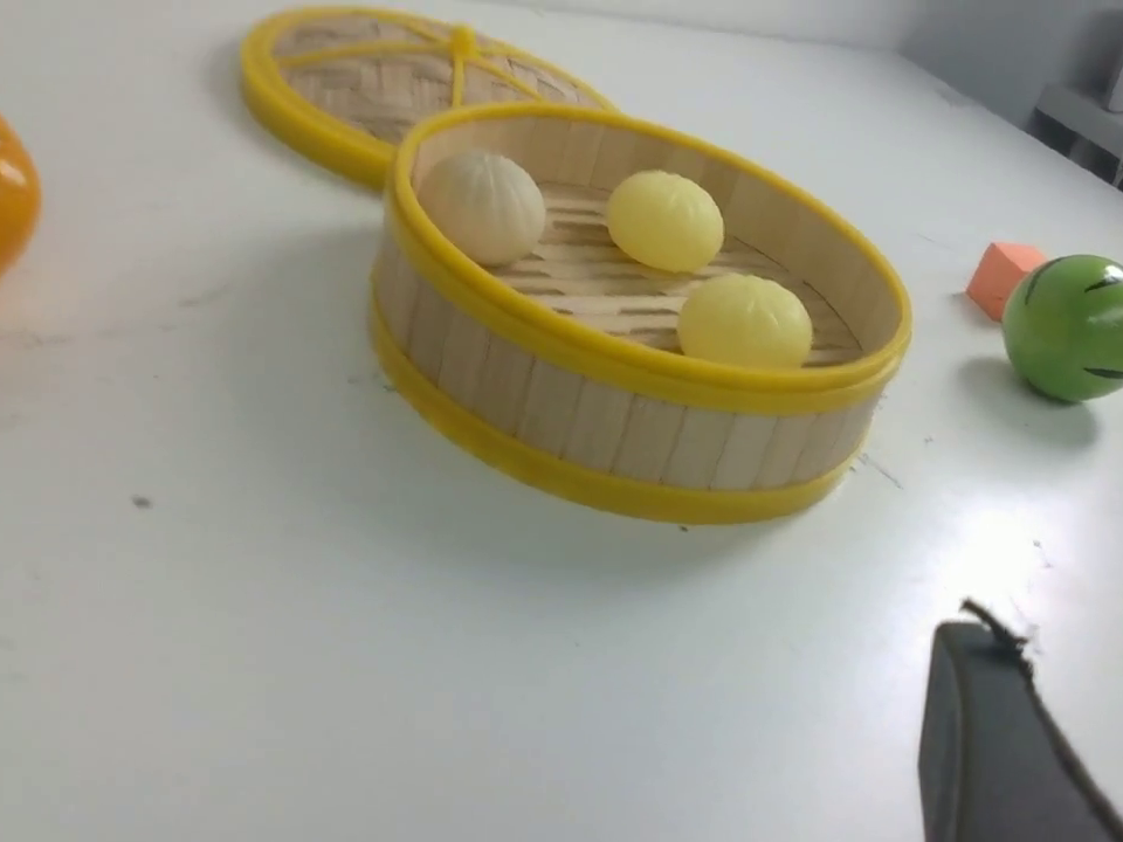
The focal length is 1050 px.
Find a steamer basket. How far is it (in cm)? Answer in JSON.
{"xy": [534, 360], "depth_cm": 36.3}
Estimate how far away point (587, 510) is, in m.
0.387
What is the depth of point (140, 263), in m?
0.414
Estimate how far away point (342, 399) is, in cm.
39.2
